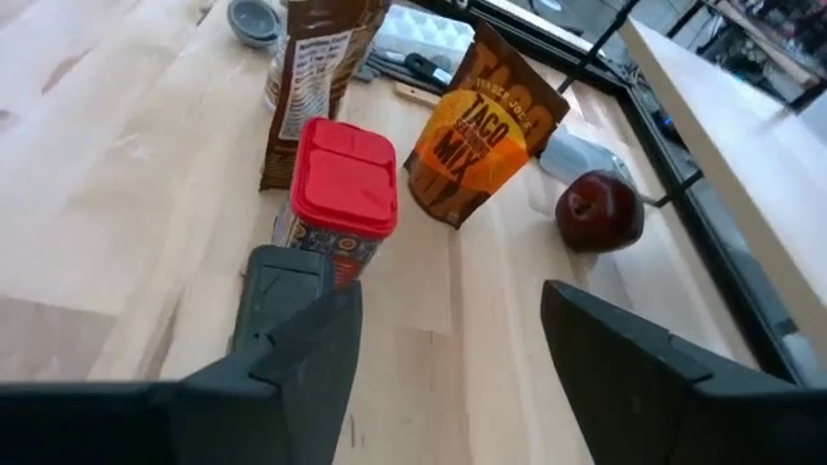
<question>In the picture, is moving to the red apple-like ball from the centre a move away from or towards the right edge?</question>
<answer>Towards</answer>
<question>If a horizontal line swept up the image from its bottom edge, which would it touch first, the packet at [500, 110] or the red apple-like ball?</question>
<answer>The red apple-like ball</answer>
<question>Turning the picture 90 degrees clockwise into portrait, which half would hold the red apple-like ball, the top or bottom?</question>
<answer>Bottom</answer>
